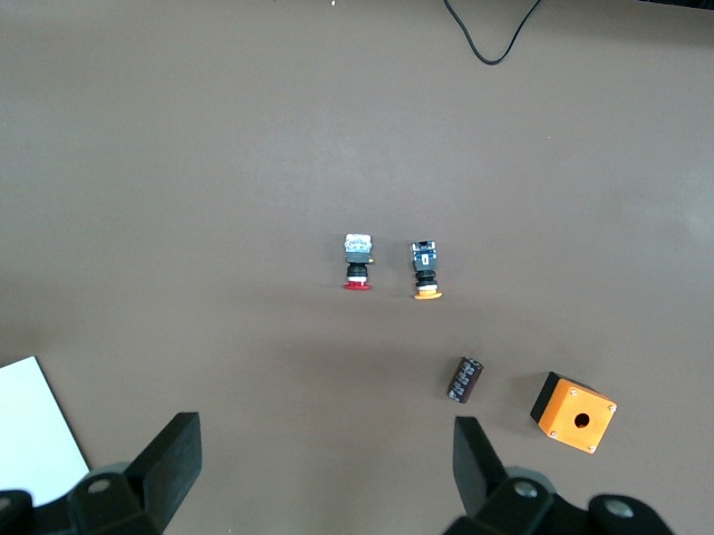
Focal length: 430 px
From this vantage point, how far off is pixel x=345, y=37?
From the viewpoint of this photo, pixel x=345, y=37 is 590 millimeters away.

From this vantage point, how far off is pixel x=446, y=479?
From the viewpoint of this photo, pixel x=446, y=479 is 662 millimeters away.

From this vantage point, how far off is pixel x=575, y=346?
From the viewpoint of this photo, pixel x=575, y=346 is 639 millimeters away.

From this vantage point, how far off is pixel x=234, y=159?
From the viewpoint of this photo, pixel x=234, y=159 is 608 millimeters away.

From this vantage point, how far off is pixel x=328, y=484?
From the viewpoint of this photo, pixel x=328, y=484 is 662 millimeters away.

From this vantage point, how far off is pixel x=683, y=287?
From the viewpoint of this photo, pixel x=683, y=287 is 630 millimeters away.

